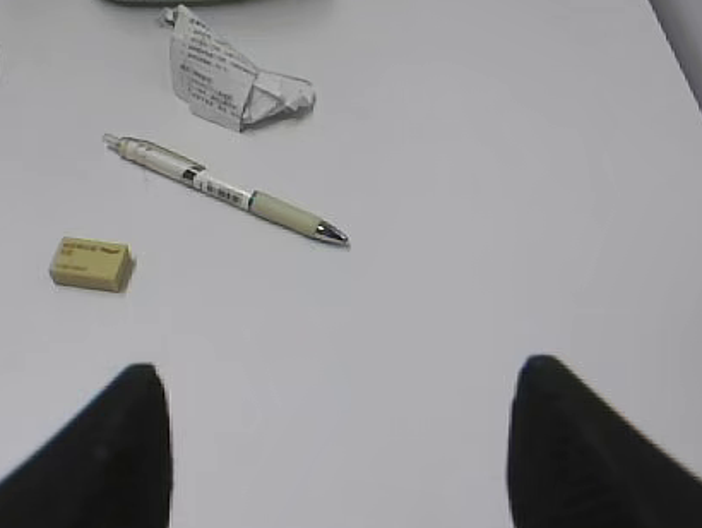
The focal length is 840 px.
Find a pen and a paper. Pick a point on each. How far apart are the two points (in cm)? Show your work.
Pen: at (148, 155), depth ≈ 44.5 cm
Paper: at (226, 90), depth ≈ 46.1 cm
Gap in the image plane ≈ 5.4 cm
Depth gap = 46.1 − 44.5 = 1.6 cm
Total distance = √(gap in the image plane² + depth gap²) = √(5.4² + 1.6²) = 5.6 cm
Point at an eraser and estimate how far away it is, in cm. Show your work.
Location: (86, 263)
Edges: (54, 260), (131, 269)
Size in pixels = √((131 − 54)² + (269 − 260)²) = 78 px
Actual size ≈ 3.5 cm
Distance from the camera = focal length × actual size / size in pixels = 840 × 3.5 / 78 = 37.7 cm
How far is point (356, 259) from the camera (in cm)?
42.0
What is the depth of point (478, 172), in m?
0.462
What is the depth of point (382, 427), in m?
0.365
